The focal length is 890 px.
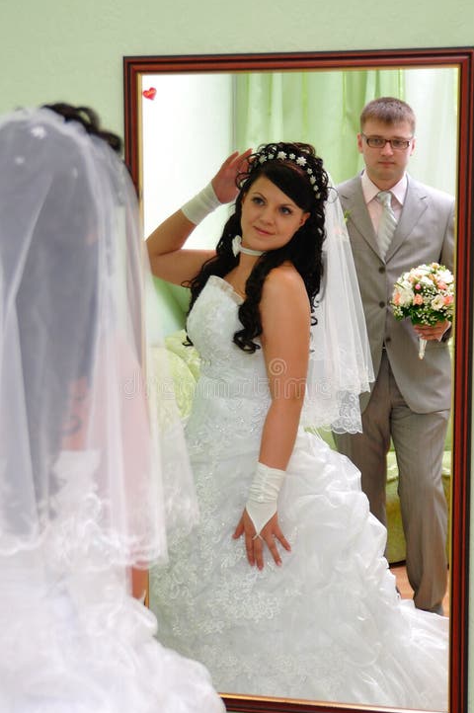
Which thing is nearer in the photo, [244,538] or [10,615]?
[10,615]

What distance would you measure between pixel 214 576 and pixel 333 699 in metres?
0.40

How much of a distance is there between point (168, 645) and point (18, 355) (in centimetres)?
106

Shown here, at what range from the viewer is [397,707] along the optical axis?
202 centimetres

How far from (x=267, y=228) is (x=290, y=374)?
327 millimetres

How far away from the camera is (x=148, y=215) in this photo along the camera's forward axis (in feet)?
6.66

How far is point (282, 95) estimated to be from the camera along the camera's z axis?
1925 mm

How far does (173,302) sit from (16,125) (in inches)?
28.7

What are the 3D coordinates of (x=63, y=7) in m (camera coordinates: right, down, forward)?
(-0.40, -0.80, 2.04)

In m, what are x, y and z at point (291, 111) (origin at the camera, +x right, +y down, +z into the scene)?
(0.12, -0.53, 1.91)

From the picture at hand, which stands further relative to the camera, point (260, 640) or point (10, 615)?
point (260, 640)

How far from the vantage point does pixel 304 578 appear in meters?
2.00

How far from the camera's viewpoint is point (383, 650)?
6.58ft

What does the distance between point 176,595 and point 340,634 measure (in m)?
0.39

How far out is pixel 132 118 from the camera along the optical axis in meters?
2.02

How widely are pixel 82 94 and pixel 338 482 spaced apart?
1063 millimetres

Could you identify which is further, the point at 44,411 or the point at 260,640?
the point at 260,640

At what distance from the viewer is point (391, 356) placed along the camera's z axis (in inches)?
76.9

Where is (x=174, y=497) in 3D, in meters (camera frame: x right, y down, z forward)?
(-0.11, 0.24, 1.52)

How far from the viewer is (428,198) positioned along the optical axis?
1.92 m

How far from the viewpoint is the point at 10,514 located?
1.29 meters
